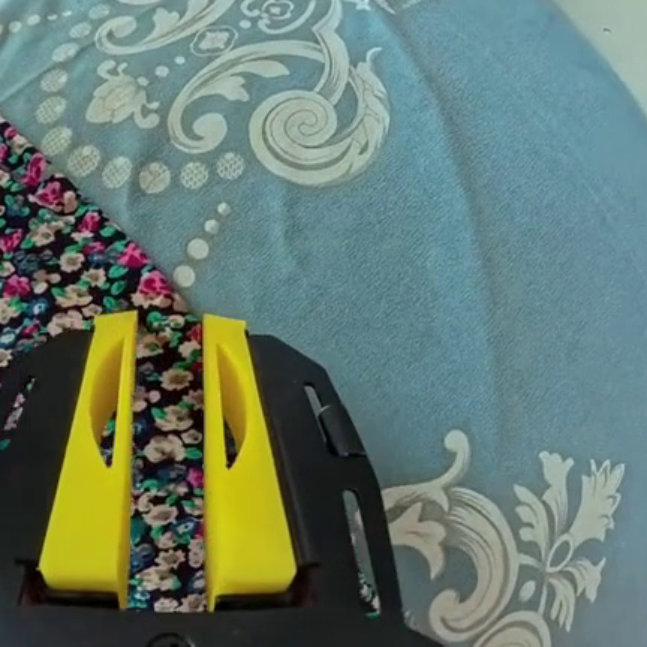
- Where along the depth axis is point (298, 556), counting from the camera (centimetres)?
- 6.4 cm.
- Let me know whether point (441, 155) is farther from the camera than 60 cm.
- No.
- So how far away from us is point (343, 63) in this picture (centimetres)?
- 26.7 cm.
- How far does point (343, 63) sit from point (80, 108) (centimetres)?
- 18.0 cm.
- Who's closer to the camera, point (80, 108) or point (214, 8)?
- Point (80, 108).
